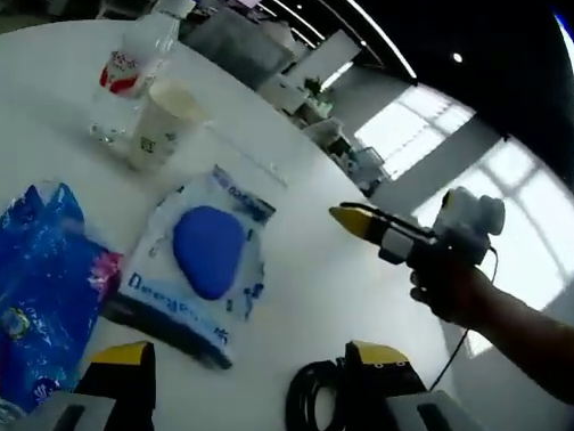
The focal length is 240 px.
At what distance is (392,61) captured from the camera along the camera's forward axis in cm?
384.2

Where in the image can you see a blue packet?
[16,295]

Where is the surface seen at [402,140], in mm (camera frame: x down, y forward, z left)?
(-1063, 3042, -1662)

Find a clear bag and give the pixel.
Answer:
(202, 263)

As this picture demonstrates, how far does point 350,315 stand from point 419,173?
8.994 feet

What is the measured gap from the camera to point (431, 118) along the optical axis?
9.136 ft

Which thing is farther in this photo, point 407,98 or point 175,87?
point 407,98

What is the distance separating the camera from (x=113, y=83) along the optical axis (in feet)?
0.56

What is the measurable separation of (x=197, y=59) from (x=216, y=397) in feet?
2.34

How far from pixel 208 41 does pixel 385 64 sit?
4607 millimetres

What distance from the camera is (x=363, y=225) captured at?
246mm

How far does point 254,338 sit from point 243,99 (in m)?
0.53

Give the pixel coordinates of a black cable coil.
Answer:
(314, 404)

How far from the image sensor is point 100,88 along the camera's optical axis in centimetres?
17.3

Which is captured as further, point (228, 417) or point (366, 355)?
point (228, 417)

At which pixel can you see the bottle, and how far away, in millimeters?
(131, 67), 162 millimeters

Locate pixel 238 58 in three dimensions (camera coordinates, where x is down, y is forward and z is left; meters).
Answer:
(-0.692, 0.884, 0.192)

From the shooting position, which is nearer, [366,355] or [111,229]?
[366,355]

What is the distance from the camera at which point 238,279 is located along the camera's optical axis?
0.22 metres

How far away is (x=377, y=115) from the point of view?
11.911 ft

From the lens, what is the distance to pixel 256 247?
0.26 metres
